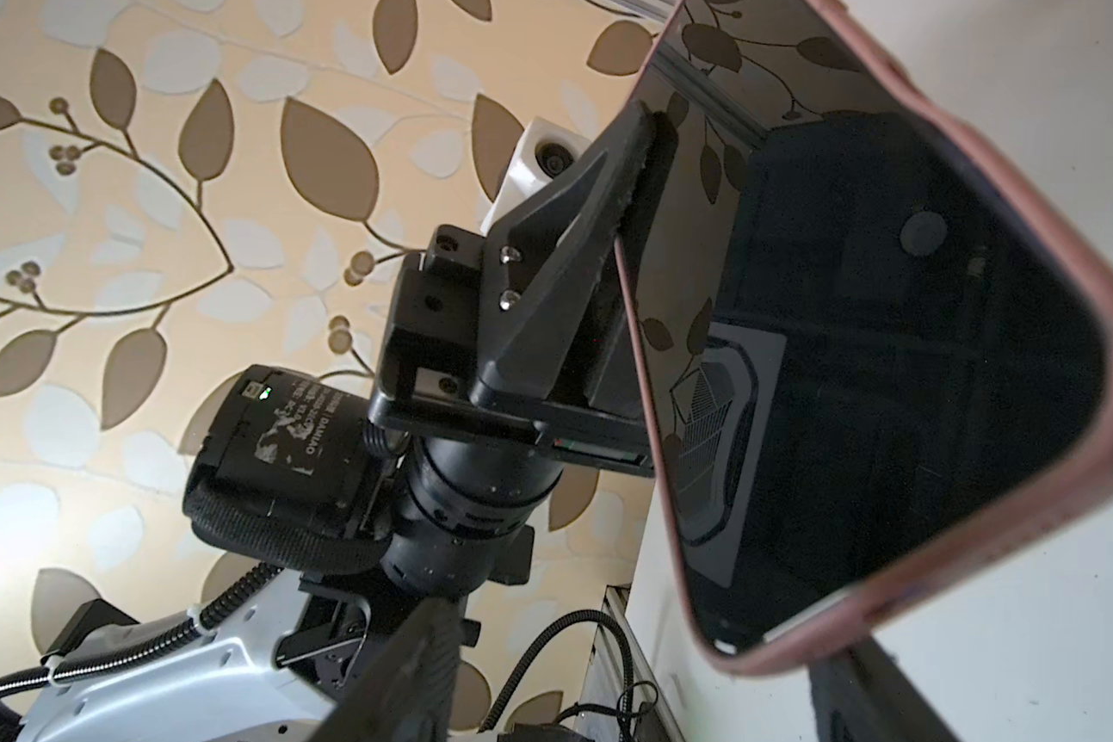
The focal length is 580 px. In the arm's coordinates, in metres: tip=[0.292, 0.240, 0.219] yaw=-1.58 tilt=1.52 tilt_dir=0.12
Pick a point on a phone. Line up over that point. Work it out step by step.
Phone: pixel (900, 334)
Spot straight below the gripper: right of the picture
Offset right in the picture ≈ 0.060 m (as if seen from straight overhead; perspective puts the point's pixel left of the landing spot)
Offset up in the picture ≈ 0.009 m
Picture right, in the arm's axes = (cos(yaw), sin(yaw)) = (cos(-1.58), sin(-1.58)) = (-0.009, -1.000)
Picture up, in the arm's axes = (-sin(yaw), cos(yaw)) = (1.000, -0.009)
Move = offset right * picture right + offset up * picture up = 0.060 * (-0.009, -1.000) + 0.009 * (1.000, -0.009) = (0.008, -0.060) m
New position = tip + move = (0.292, 0.240) + (0.008, -0.060) = (0.300, 0.180) m
Length of the move = sqrt(0.008^2 + (-0.060)^2) = 0.061 m
Lined up already (within 0.02 m)? 0.061 >= 0.02, so no
